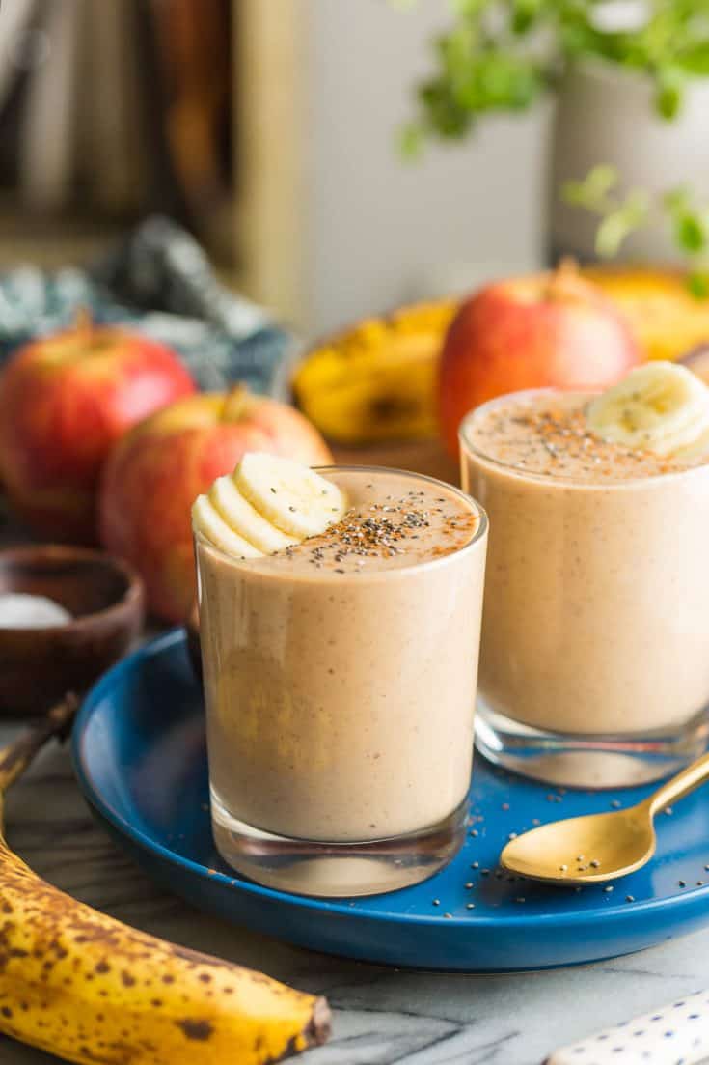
depth at the sliced banana round at <288, 494> = 51.3 cm
breadth of the smoothie glass at <341, 711> = 6.5 cm
distance from camera to the spoon bowl at <585, 848> = 52.2 cm
farther from viewpoint the smoothie glass at <341, 711> vs the red apple at <182, 476> = The red apple
width of the banana slice garnish at <266, 506> = 2.5 cm
greater longest dimension the banana slice garnish at <266, 506> vs the smoothie glass at <341, 711> = The smoothie glass
longest extent of the sliced banana round at <288, 494> = 2.9 cm
